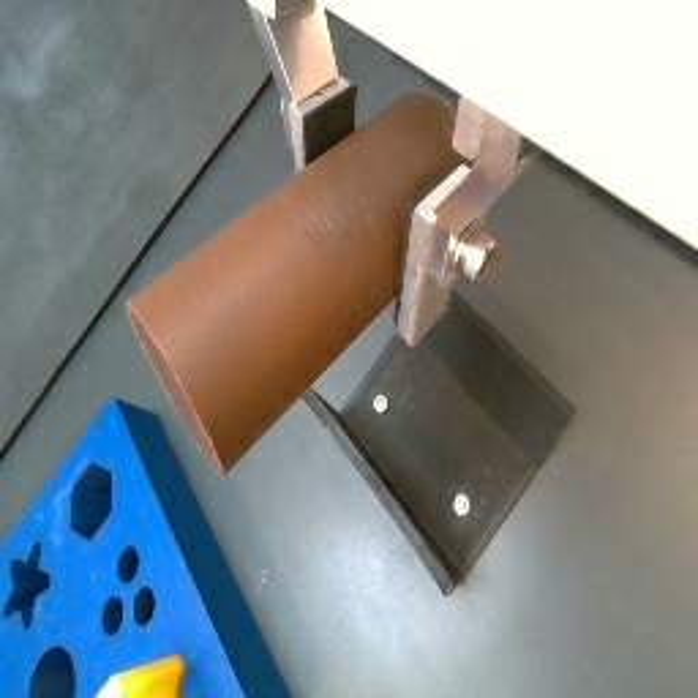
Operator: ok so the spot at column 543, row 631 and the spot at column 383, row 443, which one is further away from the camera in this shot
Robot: The spot at column 383, row 443
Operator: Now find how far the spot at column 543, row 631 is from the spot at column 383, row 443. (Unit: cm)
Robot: About 13.0 centimeters
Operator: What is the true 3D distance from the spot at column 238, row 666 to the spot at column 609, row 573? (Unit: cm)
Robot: About 22.7 centimeters
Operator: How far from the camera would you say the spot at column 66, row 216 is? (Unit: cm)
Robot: About 40.6 centimeters
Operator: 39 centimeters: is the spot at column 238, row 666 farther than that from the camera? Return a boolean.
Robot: False
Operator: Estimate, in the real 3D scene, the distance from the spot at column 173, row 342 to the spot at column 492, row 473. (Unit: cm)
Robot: About 23.2 centimeters
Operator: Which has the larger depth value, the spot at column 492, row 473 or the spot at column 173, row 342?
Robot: The spot at column 492, row 473
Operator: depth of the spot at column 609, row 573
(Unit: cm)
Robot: About 24.9 centimeters
